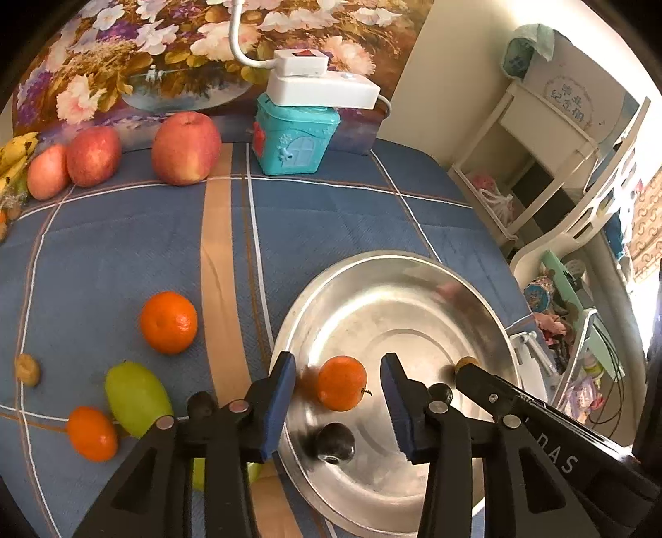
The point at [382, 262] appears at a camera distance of 0.207 m.
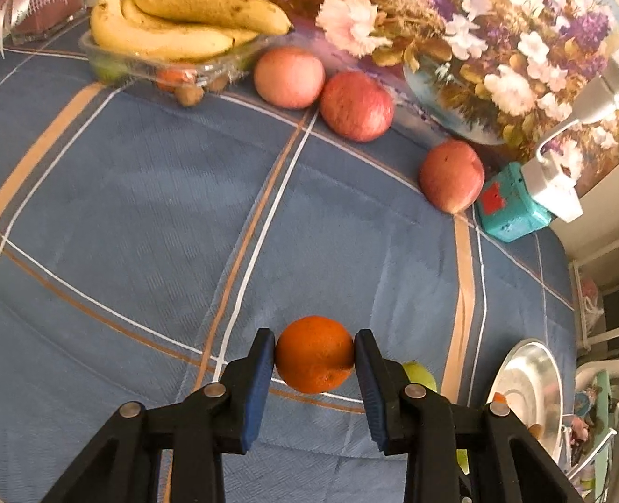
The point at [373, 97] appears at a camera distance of 0.251 m.
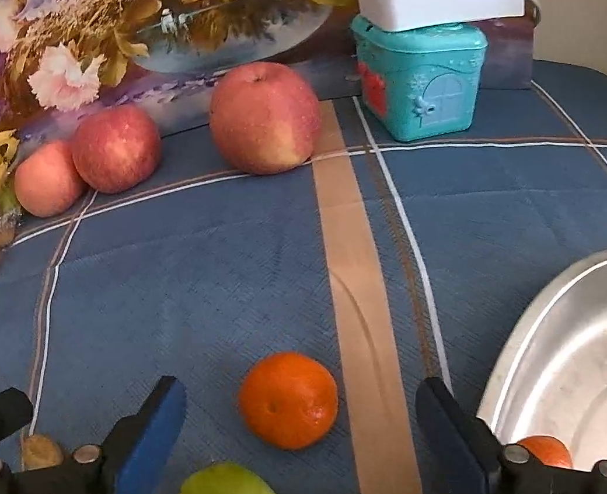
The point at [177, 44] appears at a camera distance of 0.257 m.
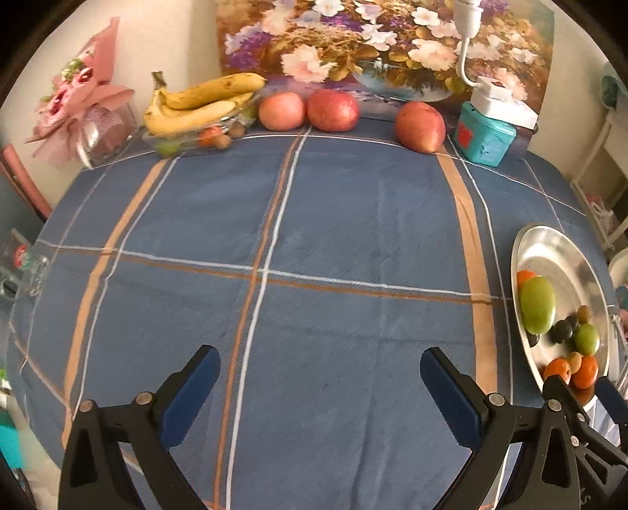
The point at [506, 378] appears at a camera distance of 0.156 m.
